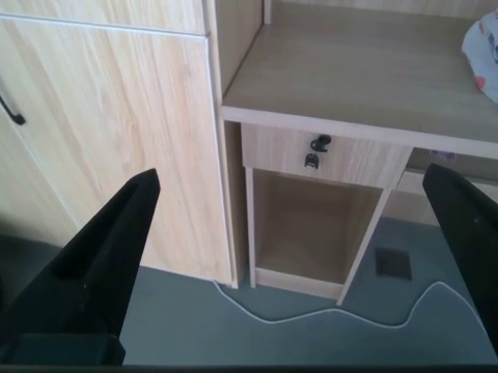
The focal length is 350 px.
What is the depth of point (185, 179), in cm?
70.2
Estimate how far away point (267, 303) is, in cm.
103.3
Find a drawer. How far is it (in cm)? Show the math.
Position in the image: (363, 162)
Opposite edges: (243, 146), (403, 167)
Apparent size = sqrt((403 - 243)**2 + (167 - 146)**2) = 161 px
Actual size ~ 28.1 cm
Distance from the camera = focal length * actual size / apparent size = 350 * 28.1 / 161 = 61.1 cm
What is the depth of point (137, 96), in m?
0.574
